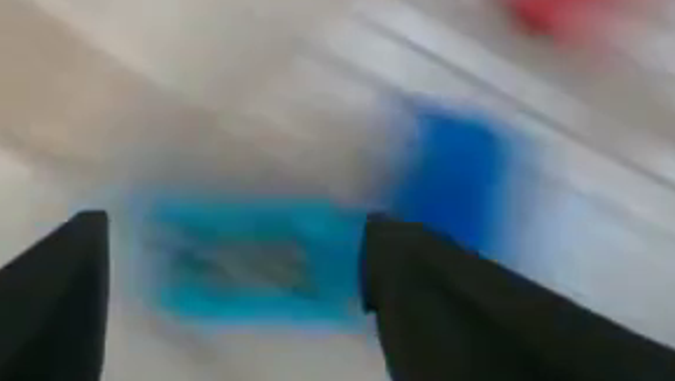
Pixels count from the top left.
[request] What's the distance to pixel (342, 372) from the camera position?
[reply] 24.8 cm.
[request] Depth to pixel (381, 244), please.
[reply] 10.6 cm.
[request] Any idea how far pixel (454, 354) is from pixel (120, 57)?
[reply] 18.5 cm.
[request] How much further from the lens than pixel (454, 354) is pixel (627, 237)?
[reply] 16.4 cm.
[request] What is the depth value of pixel (120, 57)?
[reply] 24.0 cm.
[request] If I'm looking through this camera, how far away is pixel (554, 349)?
[reply] 7.3 cm.
